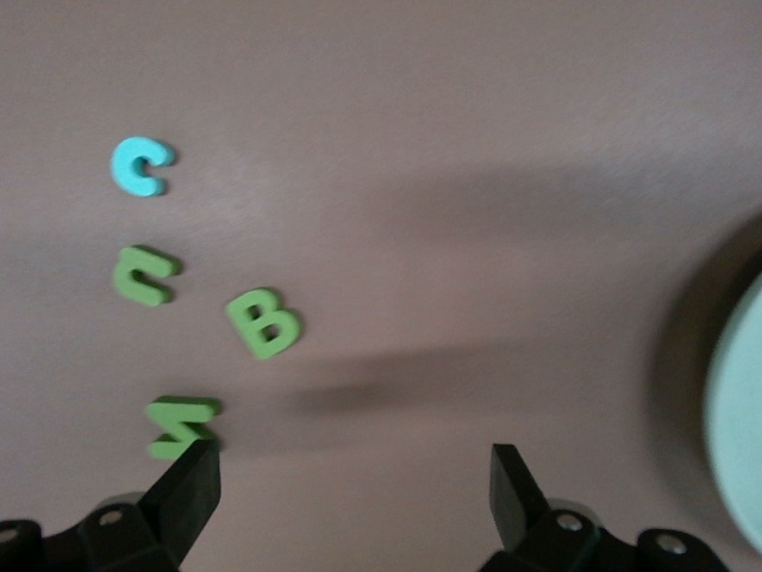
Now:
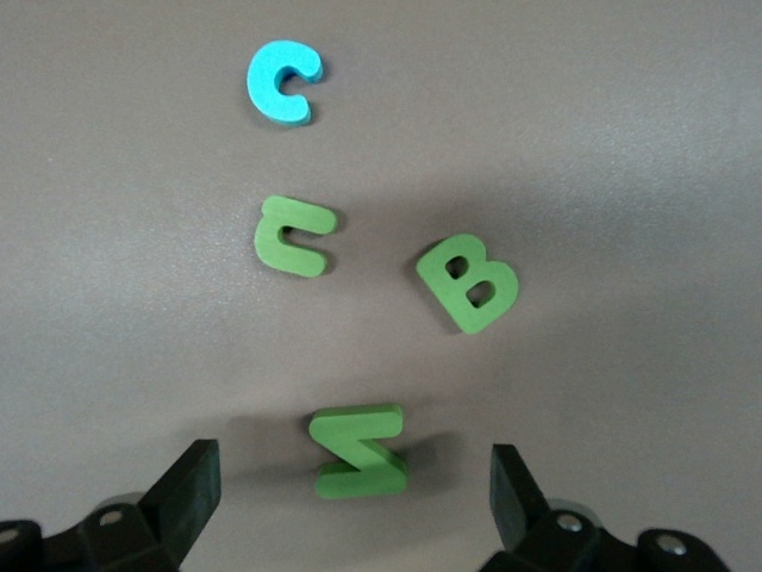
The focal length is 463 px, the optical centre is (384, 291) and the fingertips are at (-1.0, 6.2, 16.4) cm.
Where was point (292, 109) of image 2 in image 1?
[144, 186]
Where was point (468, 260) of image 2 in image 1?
[263, 307]
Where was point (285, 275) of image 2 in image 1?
[134, 303]
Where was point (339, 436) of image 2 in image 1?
[166, 417]
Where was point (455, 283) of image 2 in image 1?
[252, 322]
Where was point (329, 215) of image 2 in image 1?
[167, 263]
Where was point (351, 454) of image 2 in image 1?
[174, 430]
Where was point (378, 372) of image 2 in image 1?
[199, 375]
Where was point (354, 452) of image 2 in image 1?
[176, 430]
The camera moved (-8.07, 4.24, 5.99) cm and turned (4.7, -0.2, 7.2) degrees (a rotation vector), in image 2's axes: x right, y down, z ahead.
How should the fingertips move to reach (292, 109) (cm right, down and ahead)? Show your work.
Same point in image 1: (144, 186)
Lens distortion: small
Without the rotation = (144, 186) rotated by (-4.7, 0.2, -7.2) degrees = (140, 256)
Shift in x = 140 - 292 = -152 px
Pixels from centre = 140 - 384 = -244 px
Depth = (focal length · move right - pixels from centre · move ahead) / shift = (463 · (-8.07) - (-244) · 5.99) / (-152) = (-3736.41 - (-1461.56)) / (-152) = -2274.85 / (-152) = 15.0 cm
Right of the camera = (x - centre x) · depth / focal length = (292 - 384) · 15.0 / 463 = -3.0 cm
Down from the camera = (y - centre y) · depth / focal length = (109 - 291) · 15.0 / 463 = -5.9 cm
From the fingertips = (right, down, depth) - fingertips = (-3.0, -5.9, 15.0) - (-1.0, 6.2, 16.4) = (-2.0, -12.1, -1.4) cm
Between the fingers? no
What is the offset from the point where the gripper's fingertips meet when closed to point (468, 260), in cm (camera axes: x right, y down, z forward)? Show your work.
Same point in image 1: (263, 307)
Lens distortion: small
Without the rotation = (263, 307) rotated by (-4.7, 0.2, -7.2) degrees = (269, 360)
Shift in x = 269 - 468 = -199 px
Pixels from centre = 269 - 384 = -115 px
Depth = (focal length · move right - pixels from centre · move ahead) / shift = (463 · (-8.07) - (-115) · 5.99) / (-199) = (-3736.41 - (-688.85)) / (-199) = -3047.56 / (-199) = 15.3 cm
Right of the camera = (x - centre x) · depth / focal length = (468 - 384) · 15.3 / 463 = 2.8 cm
Down from the camera = (y - centre y) · depth / focal length = (260 - 291) · 15.3 / 463 = -1.0 cm
From the fingertips = (right, down, depth) - fingertips = (2.8, -1.0, 15.3) - (-1.0, 6.2, 16.4) = (3.8, -7.2, -1.1) cm
Between the fingers? no
